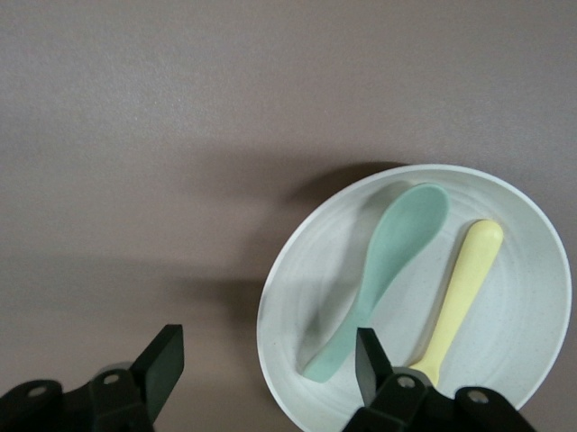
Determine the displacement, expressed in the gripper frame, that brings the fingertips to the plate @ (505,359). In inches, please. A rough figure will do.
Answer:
right 6, down 2, forward 3
